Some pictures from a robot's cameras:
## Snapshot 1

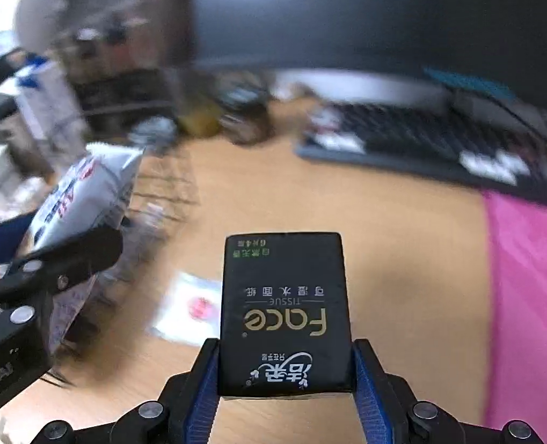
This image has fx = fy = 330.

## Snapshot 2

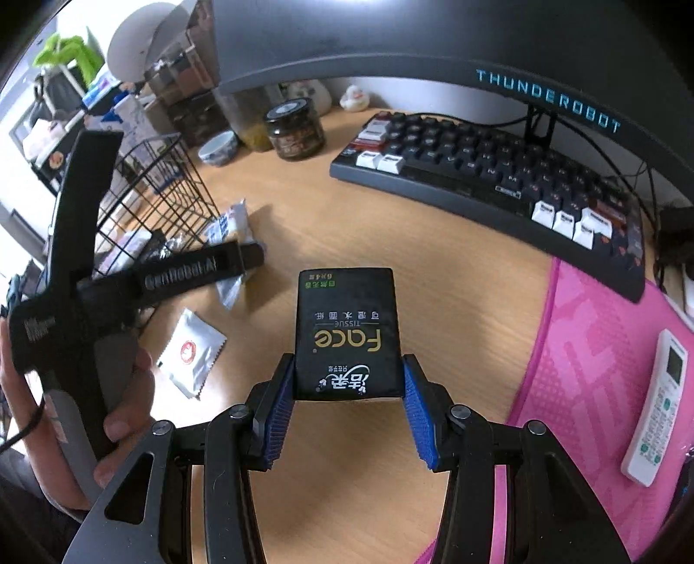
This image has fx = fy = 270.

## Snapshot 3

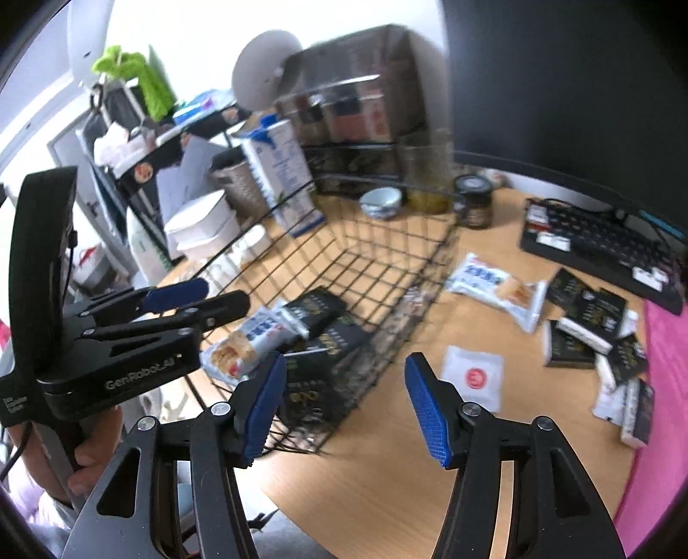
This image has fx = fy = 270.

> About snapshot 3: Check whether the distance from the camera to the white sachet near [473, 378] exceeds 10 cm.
Yep
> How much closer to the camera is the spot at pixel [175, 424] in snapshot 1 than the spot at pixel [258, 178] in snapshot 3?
33.9 cm
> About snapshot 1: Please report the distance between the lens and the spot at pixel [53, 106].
About 39.9 cm
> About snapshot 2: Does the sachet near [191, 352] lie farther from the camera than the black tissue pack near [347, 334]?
Yep
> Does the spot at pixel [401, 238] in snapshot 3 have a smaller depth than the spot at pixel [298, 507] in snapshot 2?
Nope
